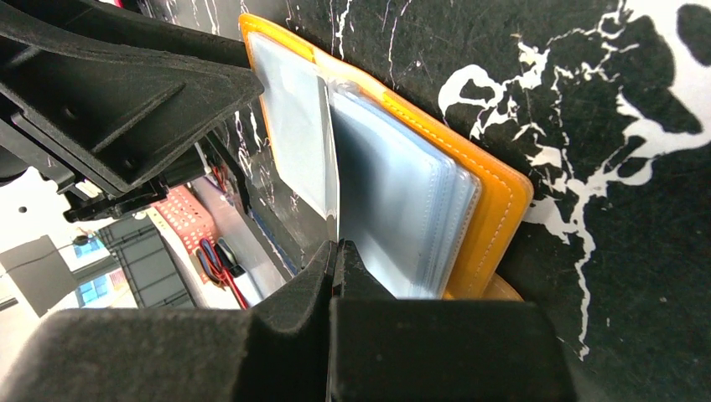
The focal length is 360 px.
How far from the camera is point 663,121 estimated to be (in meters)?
0.066

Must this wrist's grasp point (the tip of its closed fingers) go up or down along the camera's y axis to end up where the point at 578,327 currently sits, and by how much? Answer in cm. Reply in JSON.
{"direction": "down", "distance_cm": 1.7}

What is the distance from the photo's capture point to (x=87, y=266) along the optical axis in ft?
8.197

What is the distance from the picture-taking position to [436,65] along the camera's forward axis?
10.4 centimetres

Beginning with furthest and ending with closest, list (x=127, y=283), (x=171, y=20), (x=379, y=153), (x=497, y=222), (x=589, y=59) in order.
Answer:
1. (x=127, y=283)
2. (x=171, y=20)
3. (x=379, y=153)
4. (x=497, y=222)
5. (x=589, y=59)

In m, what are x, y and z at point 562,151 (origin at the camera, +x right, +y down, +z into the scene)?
(0.048, -0.012, 0.084)

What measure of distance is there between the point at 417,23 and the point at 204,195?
702 mm

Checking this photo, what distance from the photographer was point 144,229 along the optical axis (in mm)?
2623

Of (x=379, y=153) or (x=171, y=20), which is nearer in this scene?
(x=379, y=153)

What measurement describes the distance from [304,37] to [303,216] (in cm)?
13.5

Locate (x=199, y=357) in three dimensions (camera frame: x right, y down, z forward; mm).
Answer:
(-13, 13, 30)

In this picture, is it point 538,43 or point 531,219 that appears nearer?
point 538,43

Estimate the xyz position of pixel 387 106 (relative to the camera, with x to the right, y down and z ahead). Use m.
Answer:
(0.010, -0.032, 0.120)

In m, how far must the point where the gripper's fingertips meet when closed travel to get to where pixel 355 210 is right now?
0.019

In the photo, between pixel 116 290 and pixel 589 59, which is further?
pixel 116 290

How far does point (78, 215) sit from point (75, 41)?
27.5 cm

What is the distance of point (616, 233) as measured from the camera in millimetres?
82

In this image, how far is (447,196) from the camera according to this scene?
0.346ft

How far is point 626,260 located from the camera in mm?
82

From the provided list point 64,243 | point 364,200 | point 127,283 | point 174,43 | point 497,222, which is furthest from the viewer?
point 127,283

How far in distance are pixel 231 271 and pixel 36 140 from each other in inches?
24.16

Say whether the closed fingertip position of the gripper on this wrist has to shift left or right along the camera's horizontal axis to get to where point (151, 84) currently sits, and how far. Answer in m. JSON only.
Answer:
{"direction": "left", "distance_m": 0.084}

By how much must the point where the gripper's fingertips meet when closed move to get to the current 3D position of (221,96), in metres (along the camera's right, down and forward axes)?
(-0.057, -0.070, 0.025)

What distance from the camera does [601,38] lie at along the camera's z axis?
0.223 feet

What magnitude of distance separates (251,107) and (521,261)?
206mm

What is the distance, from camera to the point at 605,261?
87mm

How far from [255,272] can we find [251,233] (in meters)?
0.160
